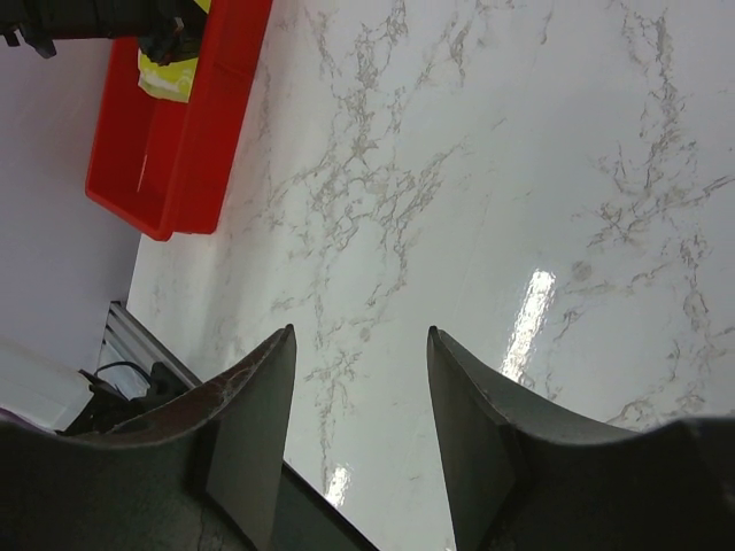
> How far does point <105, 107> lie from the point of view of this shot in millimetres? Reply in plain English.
From the lens, point <105, 107> is about 675mm away.
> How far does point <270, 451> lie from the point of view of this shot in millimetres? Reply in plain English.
From the lens, point <270, 451> is about 110mm away.
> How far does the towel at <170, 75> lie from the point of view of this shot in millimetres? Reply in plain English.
From the lens, the towel at <170, 75> is about 619mm away.
